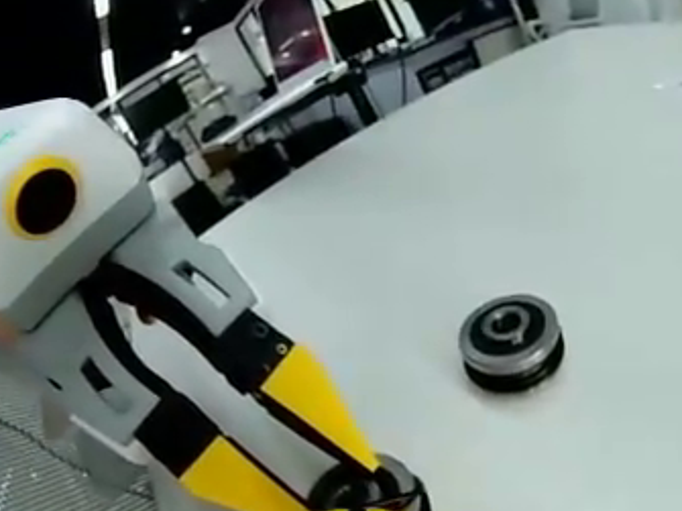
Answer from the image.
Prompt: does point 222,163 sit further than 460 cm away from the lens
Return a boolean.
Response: false

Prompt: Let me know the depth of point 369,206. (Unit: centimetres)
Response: approximately 38.5 cm

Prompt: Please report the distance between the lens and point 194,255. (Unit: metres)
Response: approximately 0.155 m

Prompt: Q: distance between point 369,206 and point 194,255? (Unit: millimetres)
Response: approximately 247 mm

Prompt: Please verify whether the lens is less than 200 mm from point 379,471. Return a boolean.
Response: true

